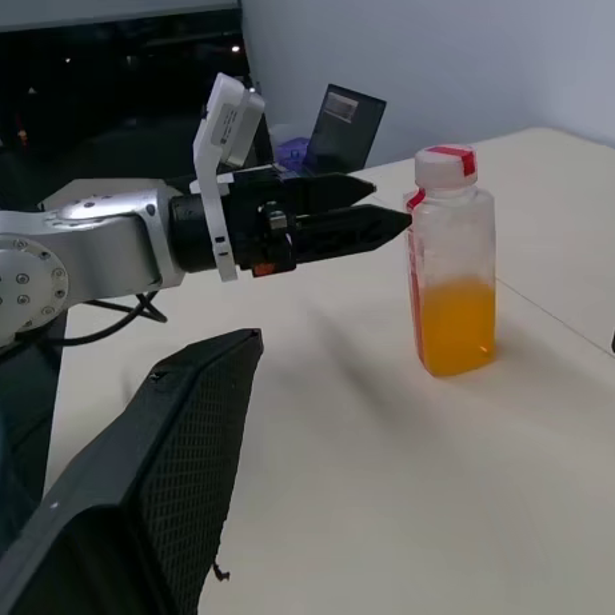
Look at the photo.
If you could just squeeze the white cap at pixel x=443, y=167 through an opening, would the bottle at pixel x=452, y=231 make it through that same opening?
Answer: no
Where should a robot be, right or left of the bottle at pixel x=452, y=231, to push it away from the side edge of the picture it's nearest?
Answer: right
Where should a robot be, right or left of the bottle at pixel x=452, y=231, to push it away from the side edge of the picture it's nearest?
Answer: right
